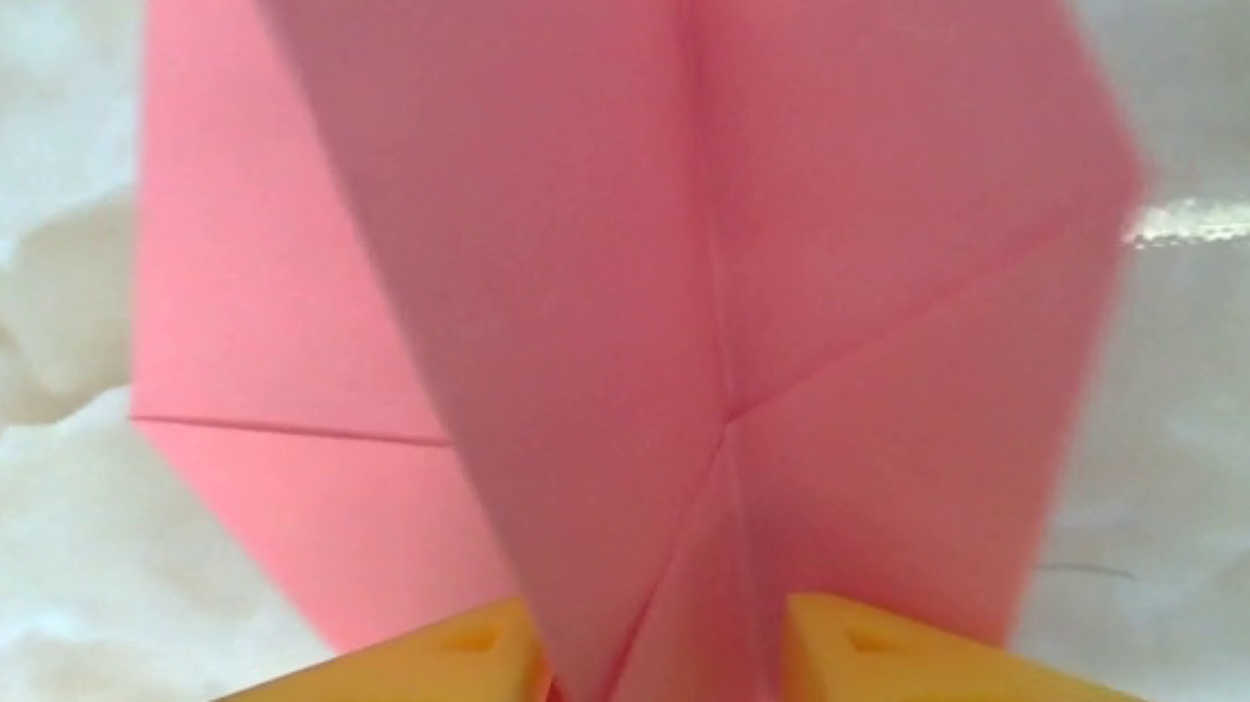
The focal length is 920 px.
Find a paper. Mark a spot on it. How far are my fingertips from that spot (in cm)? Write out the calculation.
Where the fingertips would meet: pixel (676, 636), depth ~ 9.3 cm
Paper: pixel (681, 59), depth ~ 10.1 cm
Forward = object depth - fingertip depth = 10.1 - 9.3 = 0.8 cm
Right of the fingertips ~ 0.1 cm
Down from the fingertips ~ -6.1 cm
Straight-line distance = sqrt(forward**2 + right**2 + down**2) = sqrt(0.8**2 + 0.1**2 + (-6.1)**2) = 6.2 cm
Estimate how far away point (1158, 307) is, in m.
0.102
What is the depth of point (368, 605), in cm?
11.4
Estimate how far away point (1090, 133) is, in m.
0.097
